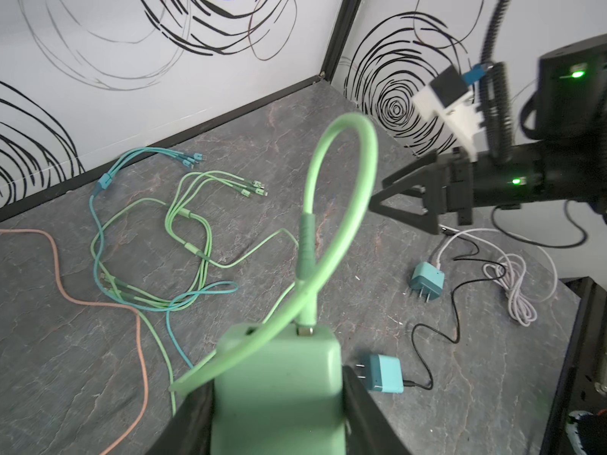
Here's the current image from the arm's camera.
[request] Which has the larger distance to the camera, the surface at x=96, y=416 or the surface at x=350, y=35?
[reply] the surface at x=350, y=35
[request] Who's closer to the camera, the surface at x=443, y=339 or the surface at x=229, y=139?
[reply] the surface at x=443, y=339
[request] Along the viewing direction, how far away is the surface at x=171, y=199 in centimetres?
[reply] 39.8cm
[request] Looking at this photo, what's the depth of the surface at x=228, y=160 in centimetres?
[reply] 46.9cm
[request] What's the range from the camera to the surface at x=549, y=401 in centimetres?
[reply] 41.9cm
